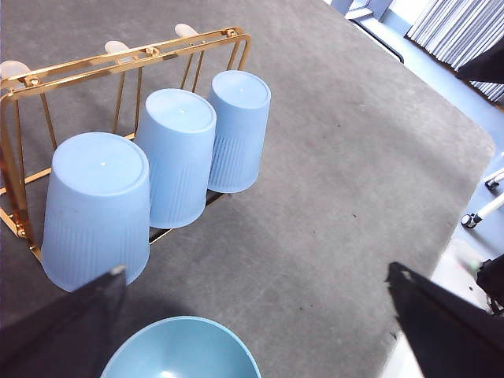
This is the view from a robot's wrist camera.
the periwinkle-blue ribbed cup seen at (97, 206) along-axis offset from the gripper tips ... 9.7 centimeters
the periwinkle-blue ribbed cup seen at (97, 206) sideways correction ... left: 9.9 centimeters
